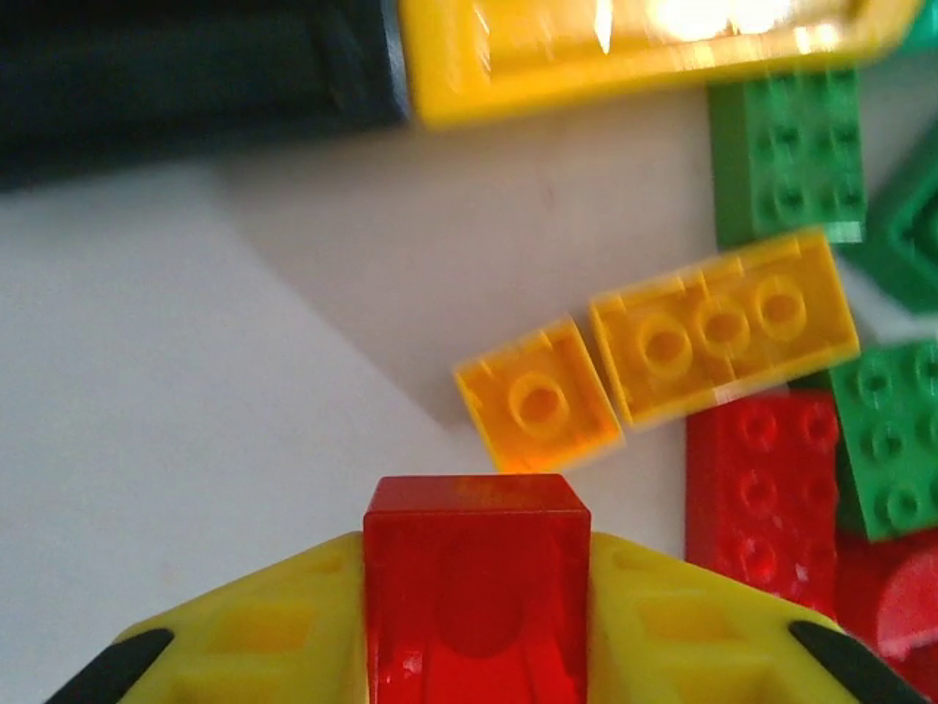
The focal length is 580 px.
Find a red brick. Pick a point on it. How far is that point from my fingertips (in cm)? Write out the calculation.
Where the fingertips would meet: at (479, 565), depth: about 9.4 cm
Red brick: at (477, 565), depth: about 7.6 cm
Forward = object depth - fingertip depth = 7.6 - 9.4 = -1.8 cm
Right of the fingertips: about -0.1 cm
Down from the fingertips: about -0.7 cm
Distance = sqrt(forward^2 + right^2 + down^2) = sqrt((-1.8)^2 + (-0.1)^2 + (-0.7)^2) = 1.9 cm
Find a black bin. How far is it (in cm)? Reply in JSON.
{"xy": [191, 74], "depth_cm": 11.7}
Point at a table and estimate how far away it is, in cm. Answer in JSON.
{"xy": [191, 411], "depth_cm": 15.3}
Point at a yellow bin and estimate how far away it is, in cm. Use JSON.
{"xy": [616, 52], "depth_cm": 12.9}
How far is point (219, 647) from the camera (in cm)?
6.1
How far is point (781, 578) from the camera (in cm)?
14.0
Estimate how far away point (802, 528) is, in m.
0.142
